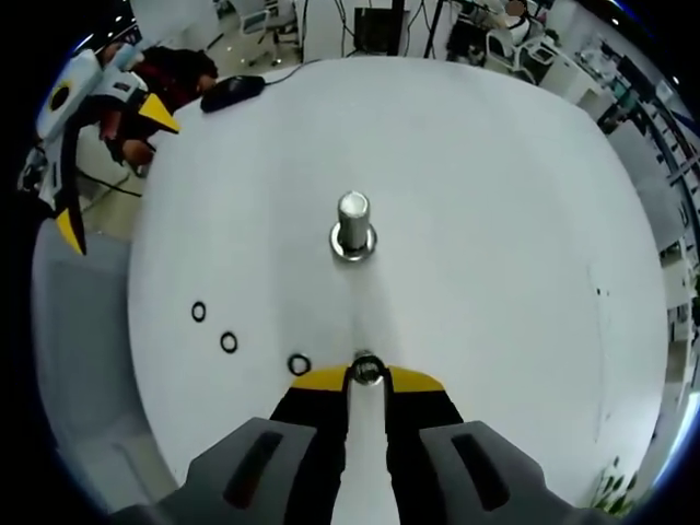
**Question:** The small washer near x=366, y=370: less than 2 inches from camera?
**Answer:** No.

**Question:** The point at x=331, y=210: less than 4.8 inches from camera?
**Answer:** No.

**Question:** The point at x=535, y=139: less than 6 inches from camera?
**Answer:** No.

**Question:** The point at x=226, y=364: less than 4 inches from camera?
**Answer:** No.

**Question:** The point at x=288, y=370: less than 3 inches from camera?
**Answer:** No.

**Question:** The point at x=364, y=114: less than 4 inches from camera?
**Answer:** No.

